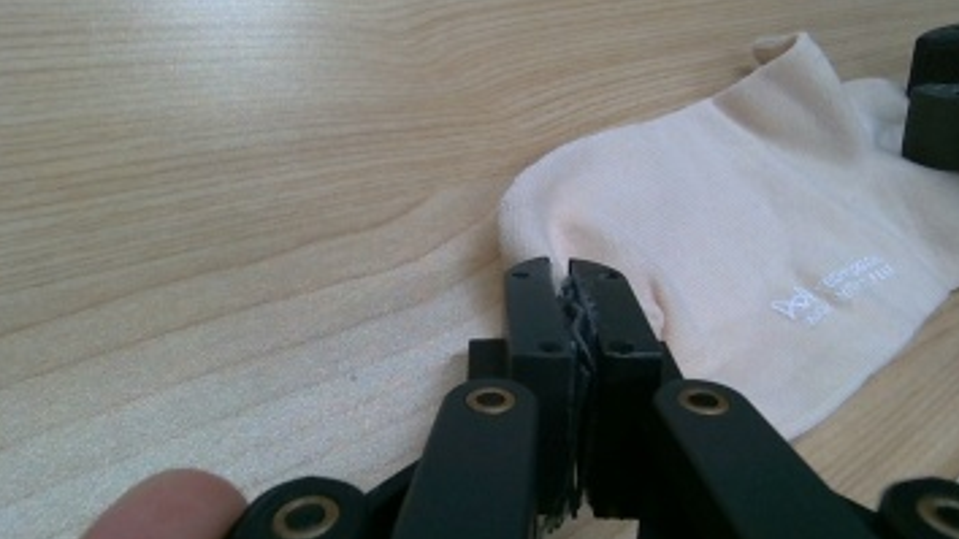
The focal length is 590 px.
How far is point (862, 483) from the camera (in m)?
0.12
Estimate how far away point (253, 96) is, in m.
0.12
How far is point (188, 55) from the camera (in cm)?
12.3
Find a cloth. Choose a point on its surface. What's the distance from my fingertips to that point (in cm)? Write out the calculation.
Where the fingertips would meet: pixel (551, 339), depth ≈ 11.4 cm
Cloth: pixel (795, 242), depth ≈ 15.0 cm
Forward = object depth - fingertip depth = 15.0 - 11.4 = 3.6 cm
Right of the fingertips ≈ 6.5 cm
Down from the fingertips ≈ -2.2 cm
Distance = sqrt(forward^2 + right^2 + down^2) = sqrt(3.6^2 + 6.5^2 + (-2.2)^2) = 7.7 cm
